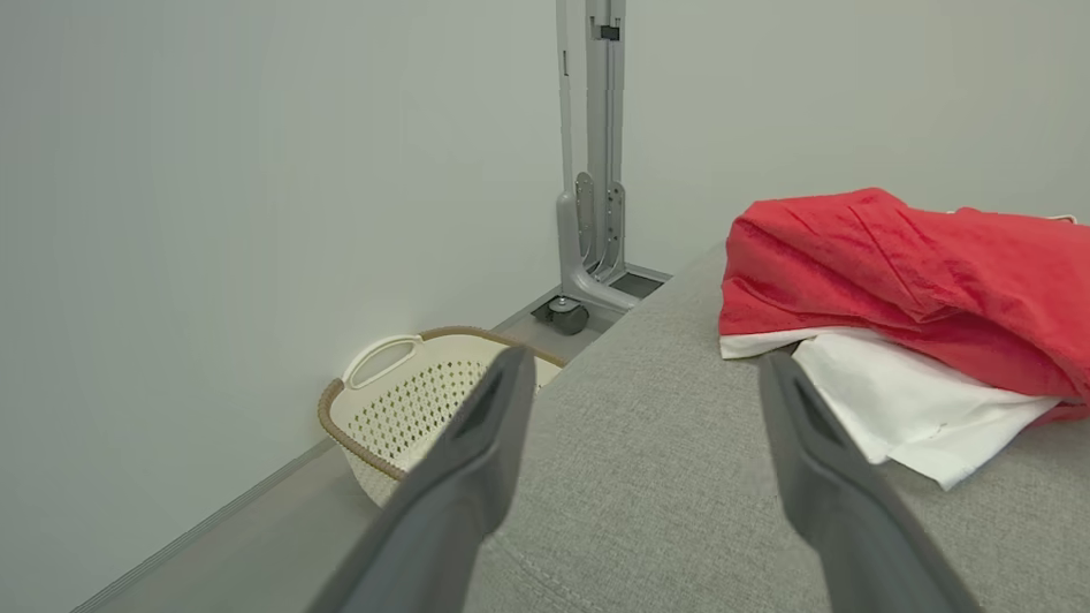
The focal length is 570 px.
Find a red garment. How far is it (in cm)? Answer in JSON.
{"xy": [1026, 297], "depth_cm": 25.8}
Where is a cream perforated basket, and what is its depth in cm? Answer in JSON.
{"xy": [386, 413], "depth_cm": 70.1}
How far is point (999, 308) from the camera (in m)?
0.259
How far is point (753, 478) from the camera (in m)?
0.270
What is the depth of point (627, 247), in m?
1.066
